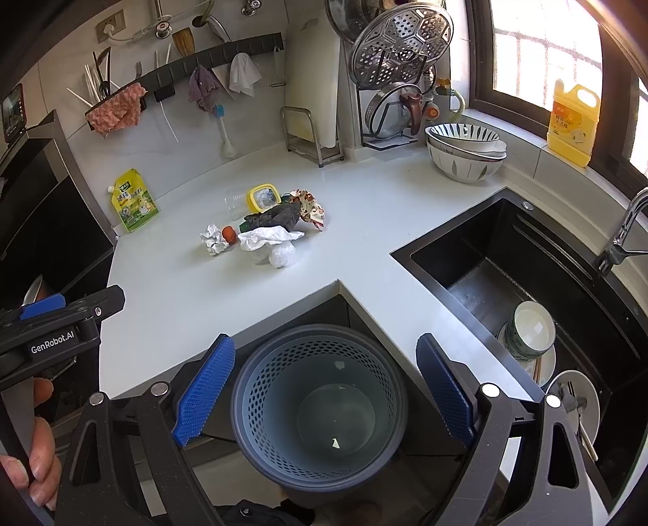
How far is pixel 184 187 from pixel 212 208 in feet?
0.651

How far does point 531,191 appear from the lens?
46.9 centimetres

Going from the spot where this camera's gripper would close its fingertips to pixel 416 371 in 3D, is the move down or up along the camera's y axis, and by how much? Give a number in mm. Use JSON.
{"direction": "down", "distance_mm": 78}

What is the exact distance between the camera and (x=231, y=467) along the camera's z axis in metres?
0.795

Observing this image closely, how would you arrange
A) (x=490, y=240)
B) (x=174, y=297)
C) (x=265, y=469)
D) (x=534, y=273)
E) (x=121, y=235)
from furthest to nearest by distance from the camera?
(x=121, y=235) > (x=490, y=240) > (x=534, y=273) > (x=174, y=297) > (x=265, y=469)

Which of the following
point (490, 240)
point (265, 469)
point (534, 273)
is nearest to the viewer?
point (265, 469)

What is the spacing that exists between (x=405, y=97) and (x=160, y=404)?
648 mm

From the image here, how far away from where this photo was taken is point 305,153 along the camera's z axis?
681mm

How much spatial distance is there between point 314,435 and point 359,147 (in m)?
0.743

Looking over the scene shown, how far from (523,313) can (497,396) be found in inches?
17.86

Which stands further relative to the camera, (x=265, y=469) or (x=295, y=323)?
(x=295, y=323)

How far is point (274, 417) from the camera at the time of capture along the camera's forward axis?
1.439 ft

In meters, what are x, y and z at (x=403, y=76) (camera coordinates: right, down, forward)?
(0.211, -0.537, 0.485)

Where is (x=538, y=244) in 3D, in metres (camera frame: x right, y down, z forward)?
(0.514, -0.075, 0.433)

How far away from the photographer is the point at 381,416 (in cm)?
47.1

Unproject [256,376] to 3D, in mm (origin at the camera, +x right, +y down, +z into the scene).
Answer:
(-116, 169, 387)

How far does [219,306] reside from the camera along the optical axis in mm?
369

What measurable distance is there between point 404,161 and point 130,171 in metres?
0.819

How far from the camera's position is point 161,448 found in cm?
4.8

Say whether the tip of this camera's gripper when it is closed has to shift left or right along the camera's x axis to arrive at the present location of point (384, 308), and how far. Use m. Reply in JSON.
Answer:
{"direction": "right", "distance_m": 0.079}

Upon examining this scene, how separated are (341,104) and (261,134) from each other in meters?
0.297

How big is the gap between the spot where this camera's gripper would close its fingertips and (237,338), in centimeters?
25.4

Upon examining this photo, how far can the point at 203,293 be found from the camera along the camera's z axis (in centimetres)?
39.2

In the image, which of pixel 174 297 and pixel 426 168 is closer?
pixel 174 297

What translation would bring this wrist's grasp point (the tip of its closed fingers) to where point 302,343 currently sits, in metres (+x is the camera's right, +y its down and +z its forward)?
(-0.040, 0.080, 0.293)

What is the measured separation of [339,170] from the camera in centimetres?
61.5

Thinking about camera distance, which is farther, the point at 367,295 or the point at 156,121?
the point at 156,121
